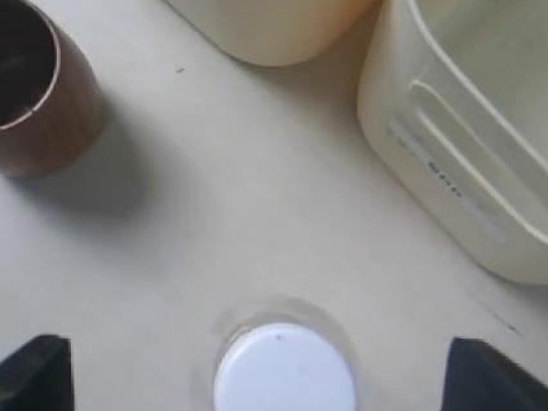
What's the depth to pixel (172,154)?
[A] 102.1 cm
[B] 58.9 cm
[C] 33.9 cm
Answer: [C]
Tell me how far into the scene pixel (39,142) sits, measured from the camera.
[A] 28.1 cm
[B] 14.0 cm
[C] 56.6 cm
[D] 113.9 cm
Answer: [A]
How far into the scene is pixel (234,120), counting from the camera?
[A] 34.5 cm
[B] 58.6 cm
[C] 99.8 cm
Answer: [A]
What is the depth value of pixel (39,52)?
[A] 31.1 cm
[B] 46.1 cm
Answer: [A]
Can you measure pixel (228,235) to pixel (39,142)?
[A] 10.3 cm
[B] 1.1 cm
[C] 2.3 cm
[D] 4.9 cm
Answer: [A]
Find the depth of pixel (480,71).
[A] 17.8 cm
[B] 12.6 cm
[C] 25.2 cm
[D] 35.6 cm
Answer: [D]
